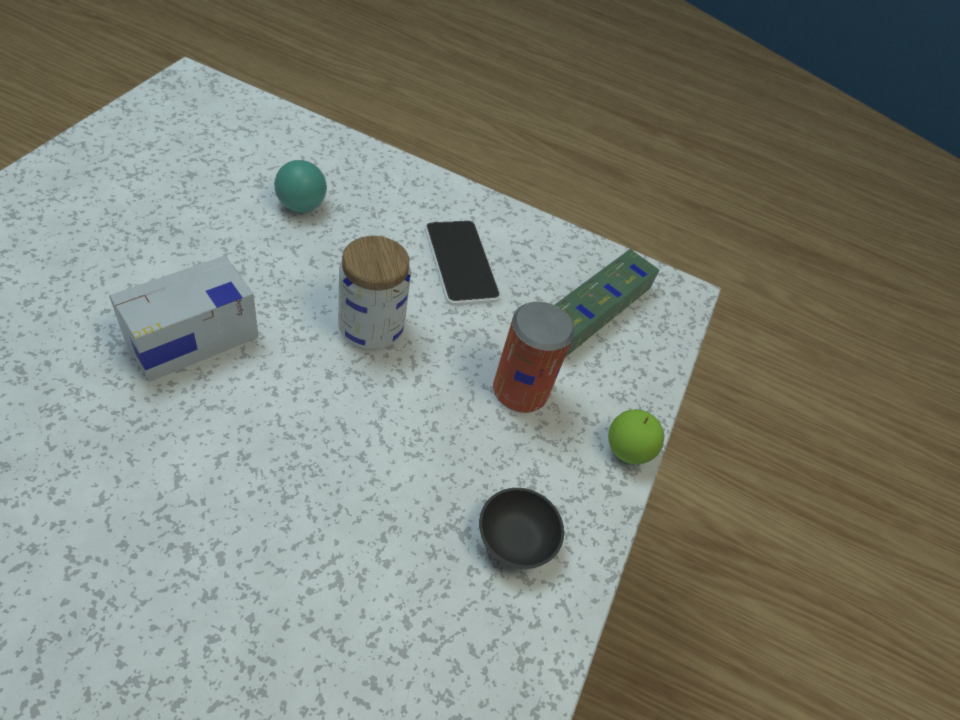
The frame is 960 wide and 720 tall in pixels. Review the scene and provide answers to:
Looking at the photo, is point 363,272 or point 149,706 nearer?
point 149,706

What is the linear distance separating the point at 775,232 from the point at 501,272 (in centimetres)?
163.3

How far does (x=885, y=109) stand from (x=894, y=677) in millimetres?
2283

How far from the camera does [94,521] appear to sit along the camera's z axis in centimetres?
66.8

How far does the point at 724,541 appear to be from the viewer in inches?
62.00

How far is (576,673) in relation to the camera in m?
0.66

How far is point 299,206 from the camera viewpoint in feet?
3.06

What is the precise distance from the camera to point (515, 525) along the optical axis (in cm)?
73.1

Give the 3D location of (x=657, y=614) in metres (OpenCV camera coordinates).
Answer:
(0.354, 0.508, 1.448)

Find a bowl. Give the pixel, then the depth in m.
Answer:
(521, 528), 0.730 m

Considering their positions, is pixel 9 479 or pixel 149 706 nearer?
pixel 149 706

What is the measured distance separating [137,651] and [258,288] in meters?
0.42

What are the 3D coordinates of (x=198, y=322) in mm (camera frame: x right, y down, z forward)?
(-291, -39, 749)

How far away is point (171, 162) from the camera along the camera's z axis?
3.227 feet

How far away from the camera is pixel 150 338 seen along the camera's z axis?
723mm

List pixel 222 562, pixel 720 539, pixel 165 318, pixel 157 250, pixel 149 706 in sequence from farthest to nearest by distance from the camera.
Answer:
pixel 720 539 → pixel 157 250 → pixel 165 318 → pixel 222 562 → pixel 149 706

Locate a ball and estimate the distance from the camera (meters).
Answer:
(300, 186), 0.915 meters

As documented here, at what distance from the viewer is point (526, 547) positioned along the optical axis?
2.355ft

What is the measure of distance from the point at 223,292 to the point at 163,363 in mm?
97
